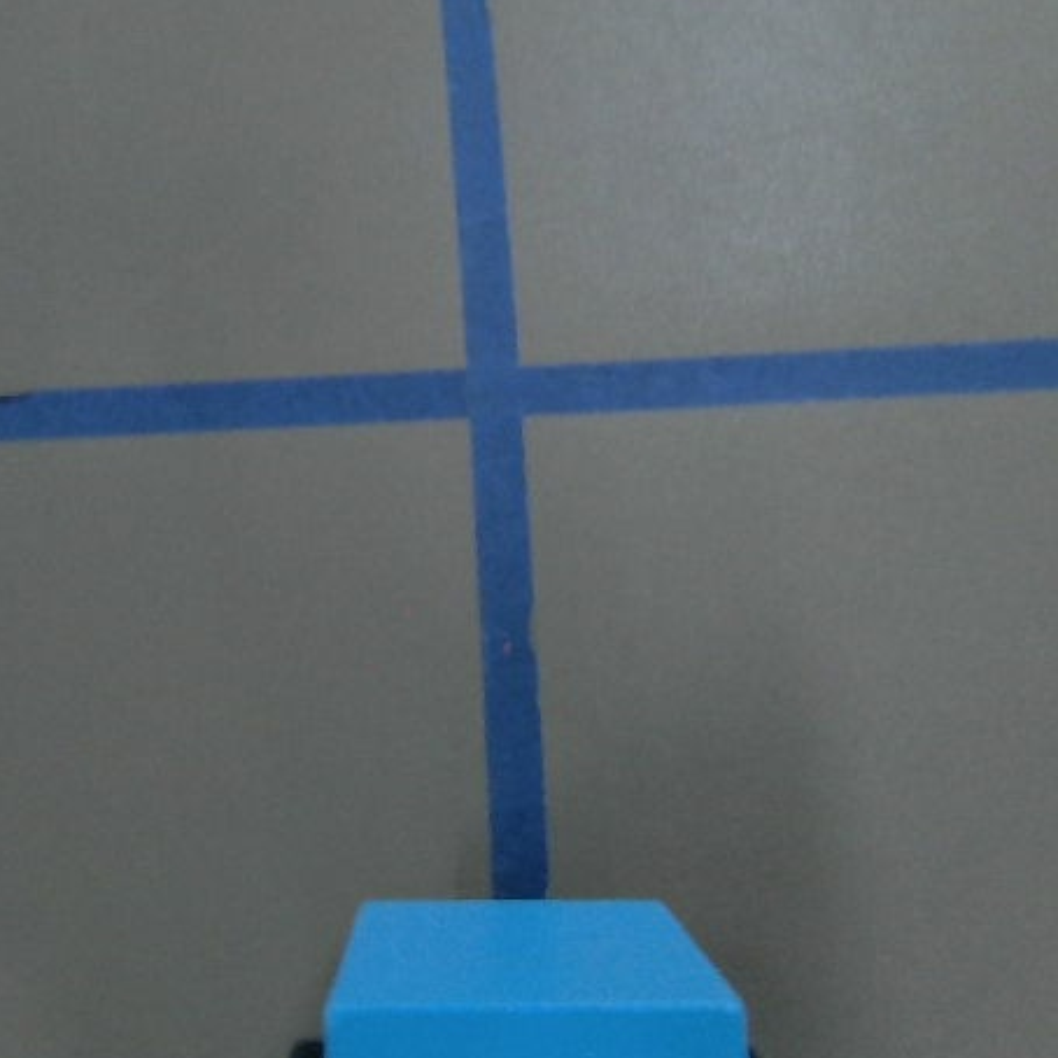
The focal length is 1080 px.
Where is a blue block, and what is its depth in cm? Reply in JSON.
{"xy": [509, 986], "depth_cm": 13.0}
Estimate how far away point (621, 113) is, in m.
0.204
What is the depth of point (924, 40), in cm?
20.5
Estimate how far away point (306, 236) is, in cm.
20.1
